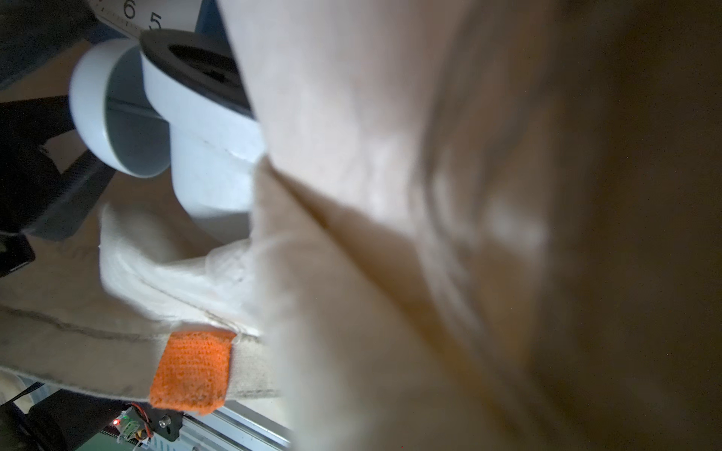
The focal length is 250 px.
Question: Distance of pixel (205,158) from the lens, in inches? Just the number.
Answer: 3.4

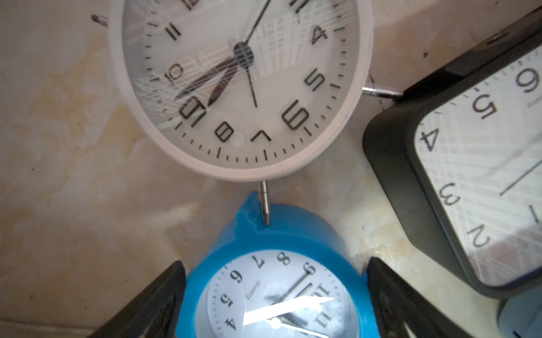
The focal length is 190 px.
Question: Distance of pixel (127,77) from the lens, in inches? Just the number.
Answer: 2.9

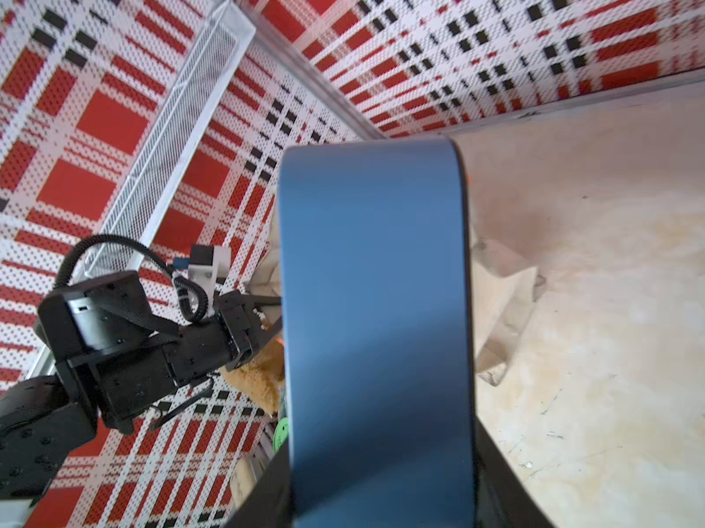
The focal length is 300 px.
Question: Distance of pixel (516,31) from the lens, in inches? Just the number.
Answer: 16.4

